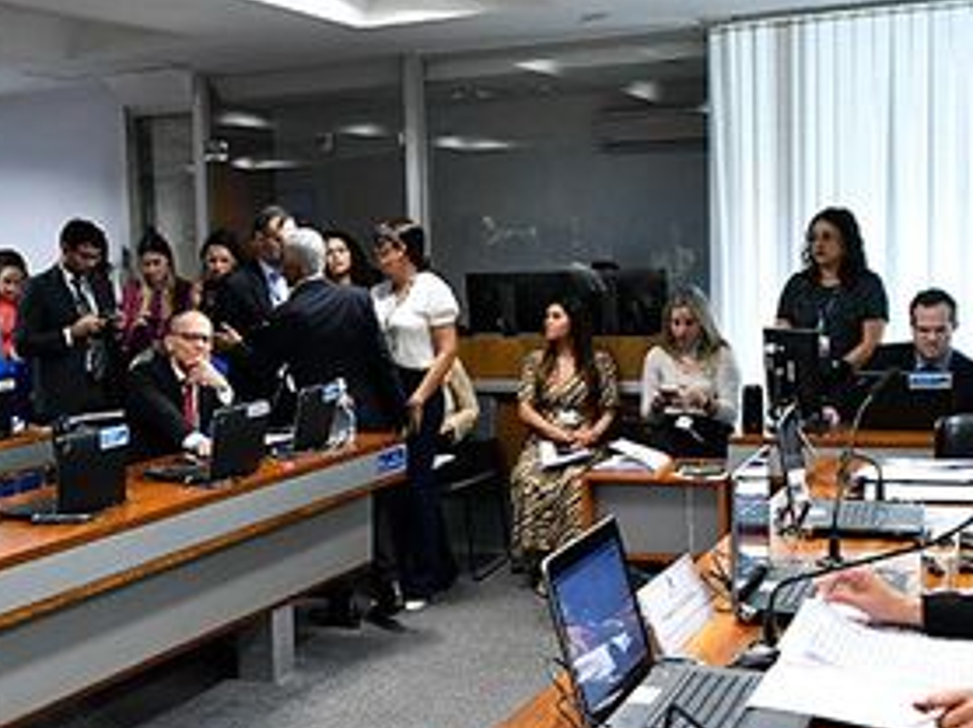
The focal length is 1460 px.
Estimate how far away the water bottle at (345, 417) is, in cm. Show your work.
Endpoints: (343, 379), (342, 446)
Actual size ≈ 24.3 cm
Apparent size = √((343 - 342)² + (446 - 379)²) = 67 px
Distance from the camera = focal length · actual size / apparent size = 1460 · 24.3 / 67 = 529.5 cm
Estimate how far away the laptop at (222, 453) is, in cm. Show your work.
Endpoints: (175, 481), (264, 407)
Actual size ≈ 35.6 cm
Apparent size = √((264 - 175)² + (481 - 407)²) = 116 px
Distance from the camera = focal length · actual size / apparent size = 1460 · 35.6 / 116 = 448.1 cm
